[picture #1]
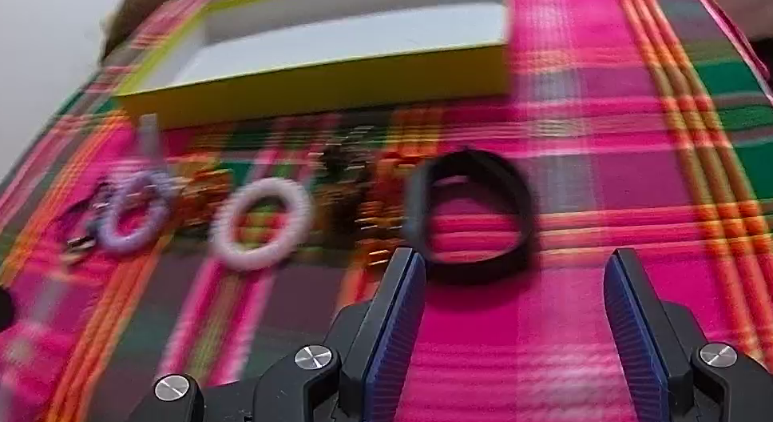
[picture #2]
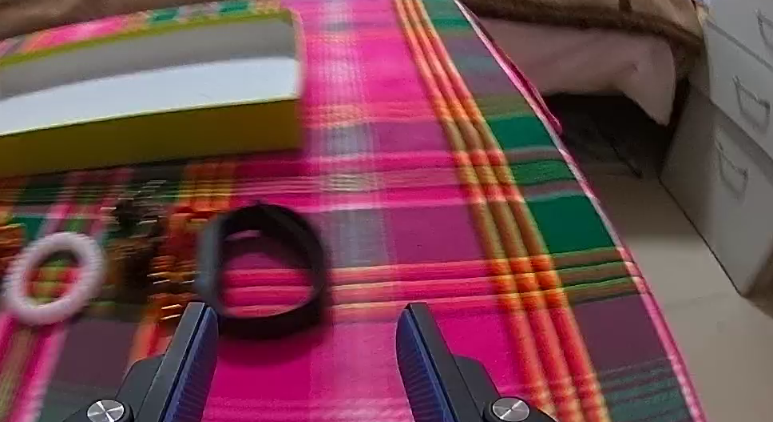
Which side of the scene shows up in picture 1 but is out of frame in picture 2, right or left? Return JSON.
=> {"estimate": "left"}
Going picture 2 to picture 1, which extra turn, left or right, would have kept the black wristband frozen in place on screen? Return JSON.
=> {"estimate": "right"}
